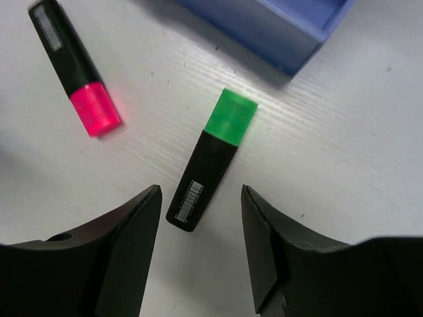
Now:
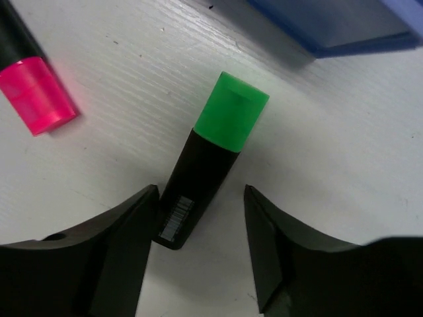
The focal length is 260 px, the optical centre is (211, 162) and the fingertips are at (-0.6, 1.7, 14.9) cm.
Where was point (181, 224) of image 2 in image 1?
[193, 206]
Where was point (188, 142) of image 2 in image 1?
[200, 140]
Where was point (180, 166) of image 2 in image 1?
[194, 158]
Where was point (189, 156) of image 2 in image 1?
[201, 149]
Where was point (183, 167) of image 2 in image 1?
[196, 158]
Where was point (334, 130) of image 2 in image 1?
[311, 130]
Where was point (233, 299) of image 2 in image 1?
[238, 286]
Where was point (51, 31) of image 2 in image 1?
[109, 68]
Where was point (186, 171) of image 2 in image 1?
[198, 161]
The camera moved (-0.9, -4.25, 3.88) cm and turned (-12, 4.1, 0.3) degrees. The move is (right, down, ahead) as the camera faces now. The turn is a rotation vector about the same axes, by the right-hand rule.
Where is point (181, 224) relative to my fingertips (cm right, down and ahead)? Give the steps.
Match in image 1: (193, 206)
Lens distortion: small
With the camera's turn undone = (193, 206) rotated by (12, -4.1, -0.3) degrees = (175, 151)
Shift in y = 151 − 224 = -73 px
Pixels from centre = 151 − 162 = -11 px
Depth = (focal length × move down − pixels from centre × move ahead) / shift = (260 × (-4.25) − (-11) × 3.88) / (-73) = (-1105 − (-42.68)) / (-73) = -1062.32 / (-73) = 14.6 cm
Right of the camera = (x − centre x) × depth / focal length = (181 − 211) × 14.6 / 260 = -1.7 cm
Down from the camera = (y − centre y) × depth / focal length = (224 − 162) × 14.6 / 260 = 3.5 cm
Offset = (right, down, depth) − fingertips = (-1.7, 3.5, 14.6) − (-0.6, 1.7, 14.9) = (-1.1, 1.8, -0.3) cm
Would closing now pinch that exact spot? yes
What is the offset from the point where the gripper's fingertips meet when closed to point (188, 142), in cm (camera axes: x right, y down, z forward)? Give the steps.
Match in image 1: (200, 140)
Lens distortion: small
With the camera's turn undone = (200, 140) rotated by (12, -4.1, -0.3) degrees = (180, 83)
Shift in y = 83 − 142 = -59 px
Pixels from centre = 83 − 162 = -79 px
Depth = (focal length × move down − pixels from centre × move ahead) / shift = (260 × (-4.25) − (-79) × 3.88) / (-59) = (-1105 − (-306.52)) / (-59) = -798.48 / (-59) = 13.5 cm
Right of the camera = (x − centre x) × depth / focal length = (188 − 211) × 13.5 / 260 = -1.2 cm
Down from the camera = (y − centre y) × depth / focal length = (142 − 162) × 13.5 / 260 = -1.0 cm
Offset = (right, down, depth) − fingertips = (-1.2, -1.0, 13.5) − (-0.6, 1.7, 14.9) = (-0.6, -2.7, -1.4) cm
Would closing now pinch that exact spot? no
